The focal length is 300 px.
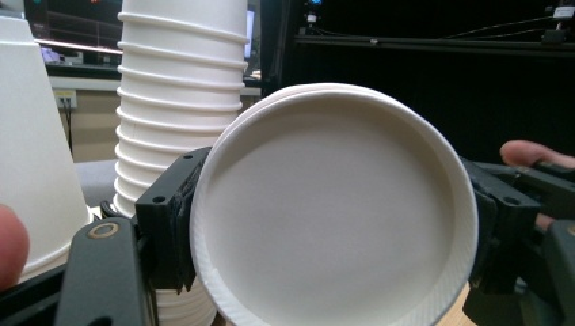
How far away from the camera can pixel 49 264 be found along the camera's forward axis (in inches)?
5.79

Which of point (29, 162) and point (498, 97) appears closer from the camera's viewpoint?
point (29, 162)

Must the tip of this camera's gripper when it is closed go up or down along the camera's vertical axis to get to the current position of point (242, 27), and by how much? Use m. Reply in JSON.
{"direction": "up", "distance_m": 0.090}

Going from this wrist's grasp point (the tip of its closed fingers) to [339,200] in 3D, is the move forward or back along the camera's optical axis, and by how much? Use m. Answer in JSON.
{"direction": "back", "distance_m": 0.033}

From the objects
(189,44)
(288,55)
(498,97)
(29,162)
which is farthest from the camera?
(288,55)

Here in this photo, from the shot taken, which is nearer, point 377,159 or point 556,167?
point 377,159

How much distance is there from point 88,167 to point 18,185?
158.4 centimetres

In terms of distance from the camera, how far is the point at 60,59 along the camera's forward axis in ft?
4.984

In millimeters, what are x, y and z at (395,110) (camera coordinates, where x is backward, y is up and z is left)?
(-71, 13, -26)

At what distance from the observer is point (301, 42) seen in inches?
56.87

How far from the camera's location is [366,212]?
0.258ft

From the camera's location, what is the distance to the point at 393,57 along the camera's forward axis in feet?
3.840

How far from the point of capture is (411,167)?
77 millimetres

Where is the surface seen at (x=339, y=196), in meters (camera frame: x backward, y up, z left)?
(-0.078, -0.009, -0.014)

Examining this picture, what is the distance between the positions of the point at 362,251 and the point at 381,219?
0.034ft

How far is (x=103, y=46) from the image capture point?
5.337 ft

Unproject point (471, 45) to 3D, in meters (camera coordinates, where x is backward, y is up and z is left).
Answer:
(-0.963, 0.387, -0.607)

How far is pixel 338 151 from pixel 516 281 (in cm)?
5.7

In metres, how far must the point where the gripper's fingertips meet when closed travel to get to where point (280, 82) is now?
1.461

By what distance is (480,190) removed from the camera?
0.261 ft

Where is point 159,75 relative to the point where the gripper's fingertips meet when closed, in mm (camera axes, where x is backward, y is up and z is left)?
(-61, 54, 85)

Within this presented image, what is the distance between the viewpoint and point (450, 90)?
105.4 centimetres

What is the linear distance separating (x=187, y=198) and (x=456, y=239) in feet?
0.238

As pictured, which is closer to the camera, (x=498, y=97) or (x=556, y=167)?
(x=556, y=167)

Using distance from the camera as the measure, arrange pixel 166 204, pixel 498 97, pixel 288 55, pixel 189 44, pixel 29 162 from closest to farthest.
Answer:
pixel 166 204, pixel 29 162, pixel 189 44, pixel 498 97, pixel 288 55

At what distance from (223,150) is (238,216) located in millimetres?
18

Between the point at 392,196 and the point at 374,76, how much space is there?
126.8 cm
